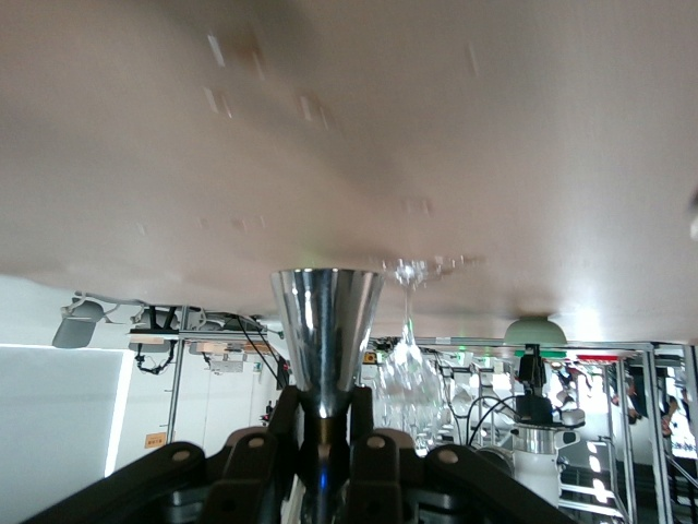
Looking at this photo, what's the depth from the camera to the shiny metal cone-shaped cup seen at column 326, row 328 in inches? 5.5 inches
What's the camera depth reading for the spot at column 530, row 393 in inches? 34.6 inches
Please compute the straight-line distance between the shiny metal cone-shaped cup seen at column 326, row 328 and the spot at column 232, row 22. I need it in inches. 4.1 inches
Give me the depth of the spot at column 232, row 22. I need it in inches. 5.4 inches
